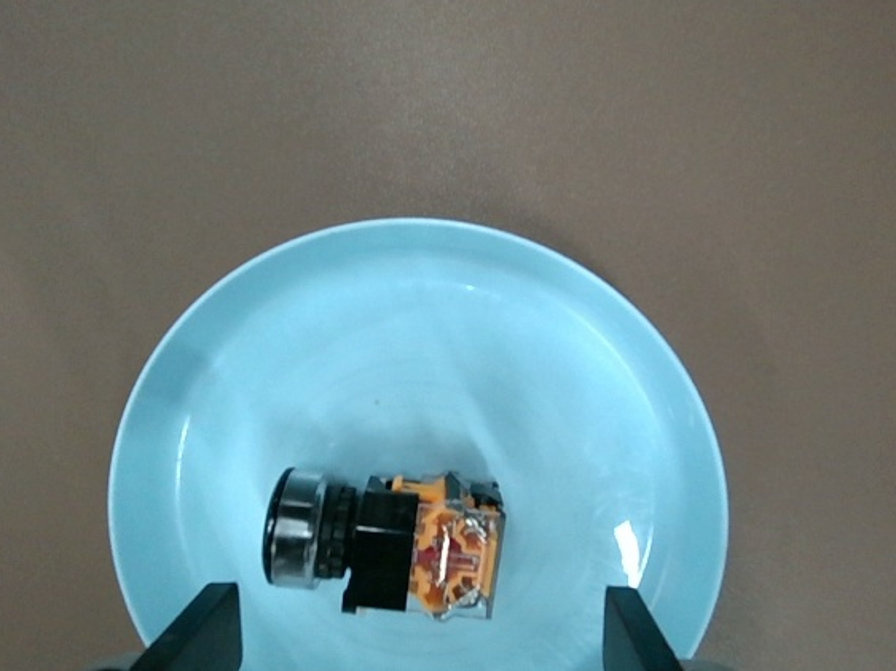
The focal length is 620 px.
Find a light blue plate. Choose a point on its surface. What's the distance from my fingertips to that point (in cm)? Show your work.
Where the fingertips would meet: pixel (422, 619), depth: about 16.4 cm
Light blue plate: pixel (415, 348), depth: about 19.5 cm
Forward = object depth - fingertip depth = 19.5 - 16.4 = 3.1 cm
Right of the fingertips: about -0.4 cm
Down from the fingertips: about -7.4 cm
Straight-line distance = sqrt(forward^2 + right^2 + down^2) = sqrt(3.1^2 + (-0.4)^2 + (-7.4)^2) = 8.0 cm
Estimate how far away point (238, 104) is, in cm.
18.8
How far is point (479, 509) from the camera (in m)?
0.19
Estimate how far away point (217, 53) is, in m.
0.18
